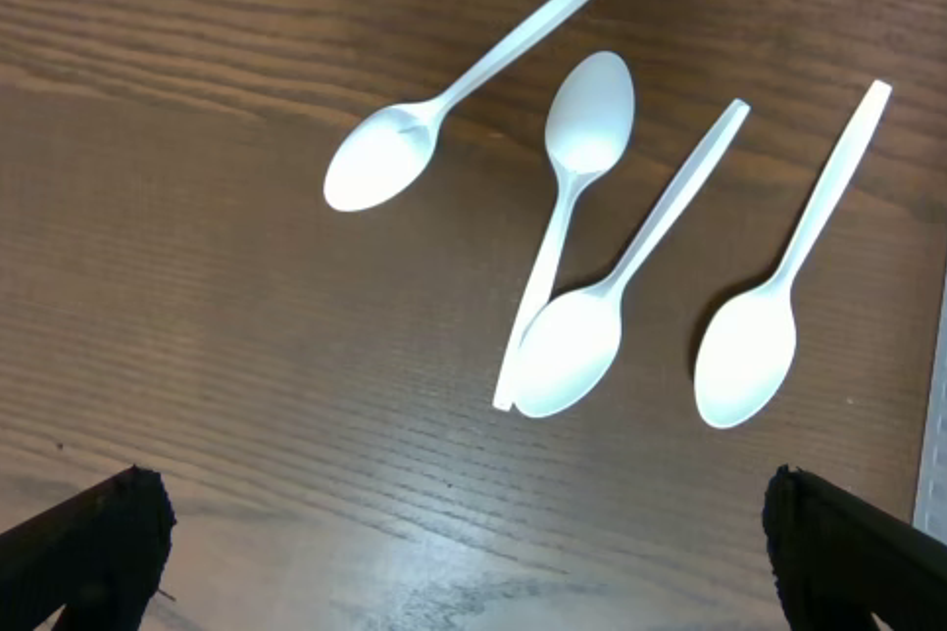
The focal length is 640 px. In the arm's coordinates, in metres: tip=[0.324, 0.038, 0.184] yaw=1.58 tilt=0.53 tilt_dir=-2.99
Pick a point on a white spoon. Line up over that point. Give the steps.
White spoon: pixel (569, 345)
Where the gripper would land: (492, 382)
Gap right in the picture ≈ 0.033 m
Gap up in the picture ≈ 0.017 m
Picture right, in the arm's axes = (cos(yaw), sin(yaw)) = (cos(1.58), sin(1.58)) = (-0.009, 1.000)
Picture up, in the arm's axes = (-sin(yaw), cos(yaw)) = (-1.000, -0.009)
Move = gap right × picture right + gap up × picture up = 0.033 × (-0.009, 1.000) + 0.017 × (-1.000, -0.009) = (-0.017, 0.033) m
Target = tip + move = (0.324, 0.038) + (-0.017, 0.033) = (0.307, 0.071) m
Distance to move = √((-0.017)² + 0.033²) = 0.037 m
Lined up before the move (within 0.02 m)? 0.037 ≥ 0.02, so no
